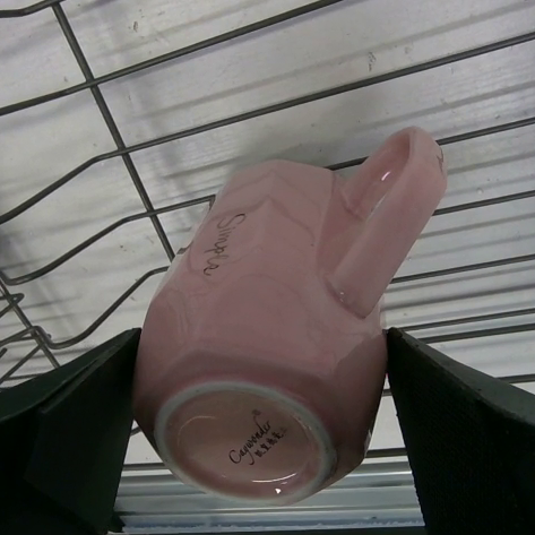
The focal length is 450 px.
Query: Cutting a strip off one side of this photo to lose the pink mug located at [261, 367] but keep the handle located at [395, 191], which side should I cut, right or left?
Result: left
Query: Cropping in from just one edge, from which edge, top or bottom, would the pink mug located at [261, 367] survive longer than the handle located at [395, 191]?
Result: top
